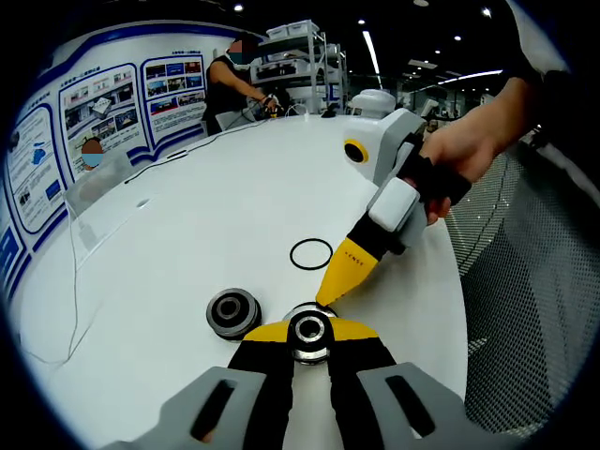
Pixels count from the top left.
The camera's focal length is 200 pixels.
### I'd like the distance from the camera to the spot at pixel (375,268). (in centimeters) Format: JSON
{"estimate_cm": 18}

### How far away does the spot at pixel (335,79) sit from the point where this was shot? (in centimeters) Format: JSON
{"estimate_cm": 269}

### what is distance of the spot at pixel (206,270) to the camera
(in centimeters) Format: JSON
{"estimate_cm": 19}

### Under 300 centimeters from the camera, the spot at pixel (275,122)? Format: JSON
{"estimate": true}

